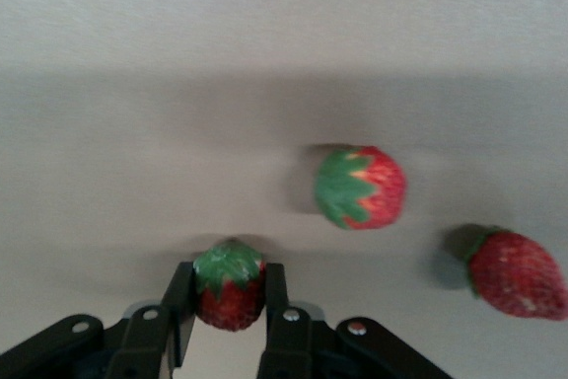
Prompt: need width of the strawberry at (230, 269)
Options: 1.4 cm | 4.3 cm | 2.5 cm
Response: 2.5 cm

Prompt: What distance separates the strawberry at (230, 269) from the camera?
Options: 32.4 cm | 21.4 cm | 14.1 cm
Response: 14.1 cm

